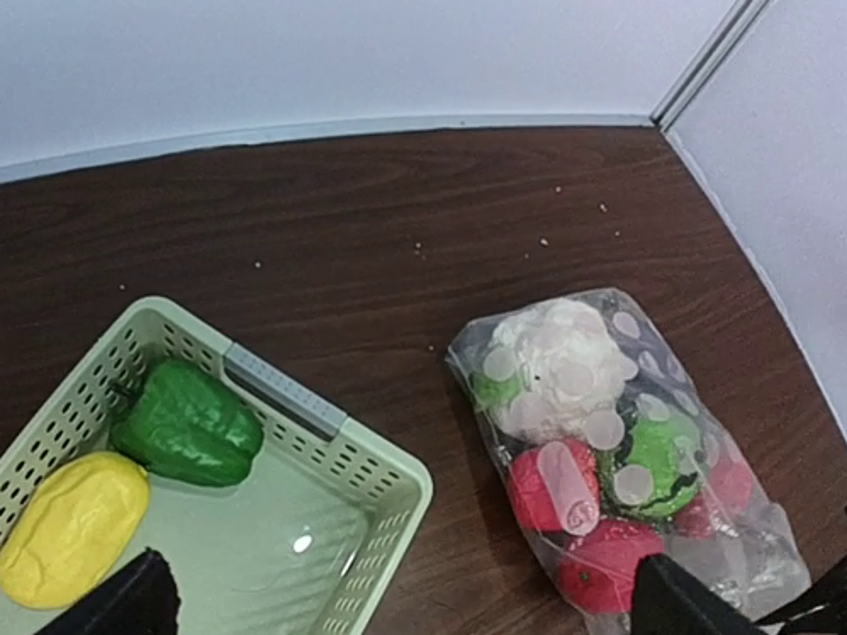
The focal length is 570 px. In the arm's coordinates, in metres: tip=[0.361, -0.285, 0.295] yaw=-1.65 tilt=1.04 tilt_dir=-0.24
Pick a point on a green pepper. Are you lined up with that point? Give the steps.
Green pepper: pixel (189, 432)
Spot straight below the gripper: (281, 618)
Offset right in the image: about -0.067 m
Offset up in the image: about 0.098 m
Image right, in the arm's axes = (cos(yaw), sin(yaw)) = (cos(-1.65), sin(-1.65)) = (-0.079, -0.997)
Image up, in the arm's axes = (-sin(yaw), cos(yaw)) = (0.997, -0.079)
Move = offset right * image right + offset up * image up = -0.067 * (-0.079, -0.997) + 0.098 * (0.997, -0.079) = (0.103, 0.059) m
Goal = tip + move = (0.361, -0.285) + (0.103, 0.059) = (0.464, -0.226) m
Length of the move = sqrt(0.103^2 + 0.059^2) = 0.119 m
Lined up (within 0.02 m)? 0.119 >= 0.02, so no
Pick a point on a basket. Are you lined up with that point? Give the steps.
Basket: pixel (284, 561)
Spot straight below the gripper: (281, 618)
Offset right in the image: about -0.001 m
Offset up in the image: about 0.038 m
Image right, in the arm's axes = (cos(yaw), sin(yaw)) = (cos(-1.65), sin(-1.65)) = (-0.079, -0.997)
Image up, in the arm's axes = (-sin(yaw), cos(yaw)) = (0.997, -0.079)
Move = offset right * image right + offset up * image up = -0.001 * (-0.079, -0.997) + 0.038 * (0.997, -0.079) = (0.038, -0.002) m
Goal = tip + move = (0.361, -0.285) + (0.038, -0.002) = (0.399, -0.287) m
Length of the move = sqrt(0.038^2 + (-0.002)^2) = 0.038 m
Lined up (within 0.02 m)? 0.038 >= 0.02, so no
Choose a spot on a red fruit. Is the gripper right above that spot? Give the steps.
Red fruit: pixel (600, 561)
Spot straight below the gripper: (281, 618)
Offset right in the image: about 0.189 m
Offset up in the image: about 0.033 m
Image right, in the arm's axes = (cos(yaw), sin(yaw)) = (cos(-1.65), sin(-1.65)) = (-0.079, -0.997)
Image up, in the arm's axes = (-sin(yaw), cos(yaw)) = (0.997, -0.079)
Move = offset right * image right + offset up * image up = 0.189 * (-0.079, -0.997) + 0.033 * (0.997, -0.079) = (0.018, -0.191) m
Goal = tip + move = (0.361, -0.285) + (0.018, -0.191) = (0.379, -0.476) m
Length of the move = sqrt(0.018^2 + (-0.191)^2) = 0.192 m
Lined up (within 0.02 m)? 0.192 >= 0.02, so no
